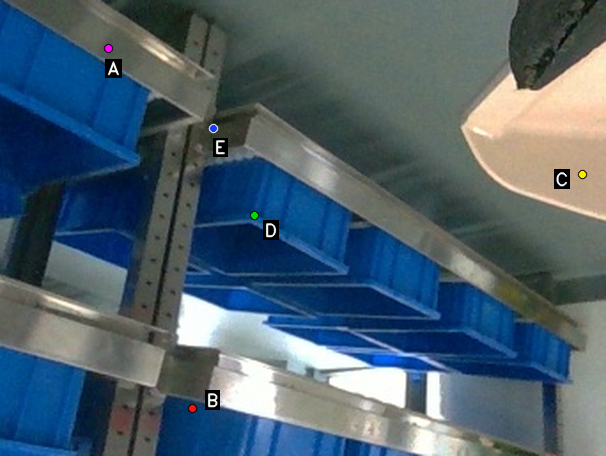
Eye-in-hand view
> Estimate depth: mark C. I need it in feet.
1.2 ft.
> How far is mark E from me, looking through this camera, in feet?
5.4 ft.
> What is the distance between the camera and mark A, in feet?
4.4 ft.
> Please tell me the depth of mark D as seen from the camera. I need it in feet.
5.2 ft.
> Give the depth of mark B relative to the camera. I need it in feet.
5.0 ft.
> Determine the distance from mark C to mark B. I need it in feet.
4.3 ft.
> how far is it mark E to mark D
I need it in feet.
0.8 ft.
